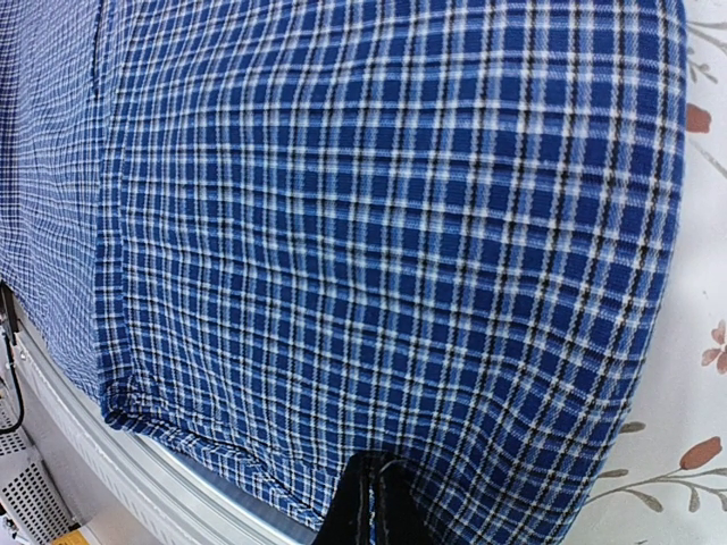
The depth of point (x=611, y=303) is 2 in.
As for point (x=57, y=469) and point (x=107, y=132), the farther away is point (x=57, y=469).
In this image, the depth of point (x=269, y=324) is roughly 4 in.
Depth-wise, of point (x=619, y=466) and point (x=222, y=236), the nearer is point (x=619, y=466).
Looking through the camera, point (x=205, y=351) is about 4 in away.
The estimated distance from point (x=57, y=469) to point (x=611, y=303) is 24 in.
